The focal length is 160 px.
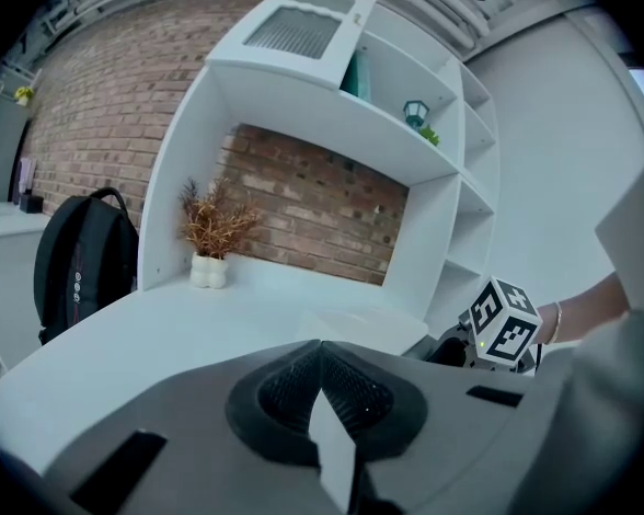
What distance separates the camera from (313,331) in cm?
22.9

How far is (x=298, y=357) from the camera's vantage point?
82 millimetres

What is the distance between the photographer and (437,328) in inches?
21.16

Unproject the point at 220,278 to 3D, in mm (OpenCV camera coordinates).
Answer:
(-261, 55, 384)

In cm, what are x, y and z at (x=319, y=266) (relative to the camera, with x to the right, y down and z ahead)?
(-1.1, 3.6, 64.4)

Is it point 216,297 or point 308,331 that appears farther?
point 216,297

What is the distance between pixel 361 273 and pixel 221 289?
536 mm

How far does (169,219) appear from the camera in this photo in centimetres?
28.3

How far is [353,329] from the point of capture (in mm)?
247

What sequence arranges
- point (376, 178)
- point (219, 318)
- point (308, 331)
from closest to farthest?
1. point (308, 331)
2. point (219, 318)
3. point (376, 178)

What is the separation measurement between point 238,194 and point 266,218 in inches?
5.22

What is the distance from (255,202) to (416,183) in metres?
0.596

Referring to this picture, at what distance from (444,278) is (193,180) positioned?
37.44 inches

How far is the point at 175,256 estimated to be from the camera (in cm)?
33.9

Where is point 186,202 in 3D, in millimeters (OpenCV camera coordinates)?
(-313, -130, 309)

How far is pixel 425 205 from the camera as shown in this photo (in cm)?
49.8

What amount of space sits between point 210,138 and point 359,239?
0.612 m

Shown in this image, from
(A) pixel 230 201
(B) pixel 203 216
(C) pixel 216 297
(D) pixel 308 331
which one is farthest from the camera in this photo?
(A) pixel 230 201

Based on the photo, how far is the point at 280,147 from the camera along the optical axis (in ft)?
1.725

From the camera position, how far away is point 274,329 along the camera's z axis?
303 mm

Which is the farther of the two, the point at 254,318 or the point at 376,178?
the point at 376,178

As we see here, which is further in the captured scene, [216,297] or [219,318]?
[216,297]

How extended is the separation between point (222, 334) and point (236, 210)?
0.434 metres
